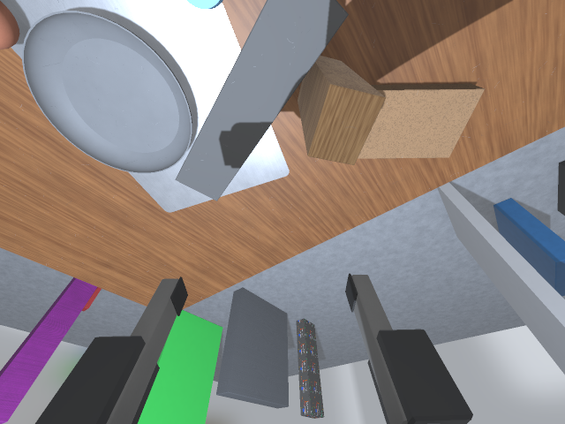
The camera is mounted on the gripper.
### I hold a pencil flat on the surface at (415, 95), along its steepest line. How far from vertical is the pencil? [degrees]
90°.

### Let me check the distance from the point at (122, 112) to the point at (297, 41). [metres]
0.29 m.

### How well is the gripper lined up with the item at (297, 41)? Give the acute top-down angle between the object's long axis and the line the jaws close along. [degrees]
53°.

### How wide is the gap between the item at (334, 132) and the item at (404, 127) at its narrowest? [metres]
0.01 m.

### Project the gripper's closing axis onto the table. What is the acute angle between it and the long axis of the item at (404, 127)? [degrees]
0°.

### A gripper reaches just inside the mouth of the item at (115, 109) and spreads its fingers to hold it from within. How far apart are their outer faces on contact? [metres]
0.20 m.

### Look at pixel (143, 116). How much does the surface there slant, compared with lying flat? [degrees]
0°.

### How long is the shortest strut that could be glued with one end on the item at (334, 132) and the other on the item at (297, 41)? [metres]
0.01 m.

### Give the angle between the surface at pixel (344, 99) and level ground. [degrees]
0°.

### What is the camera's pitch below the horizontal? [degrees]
49°.

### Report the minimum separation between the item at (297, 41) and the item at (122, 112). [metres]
0.01 m.

